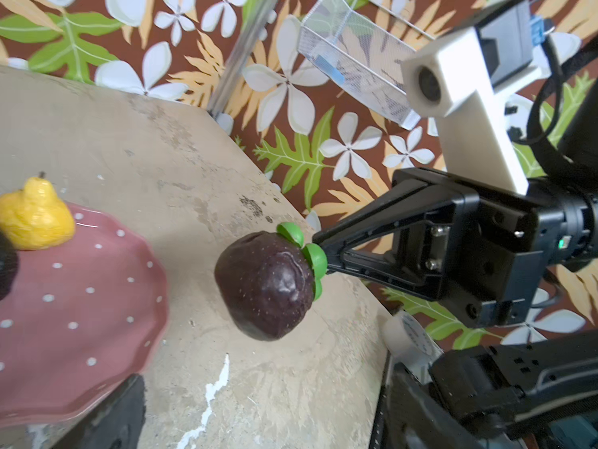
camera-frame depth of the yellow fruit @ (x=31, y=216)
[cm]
22.1 centimetres
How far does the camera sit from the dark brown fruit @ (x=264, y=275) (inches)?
5.4 inches
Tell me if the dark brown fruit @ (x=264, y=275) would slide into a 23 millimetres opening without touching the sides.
no
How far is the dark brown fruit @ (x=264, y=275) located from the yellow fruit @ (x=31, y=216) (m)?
0.212 metres
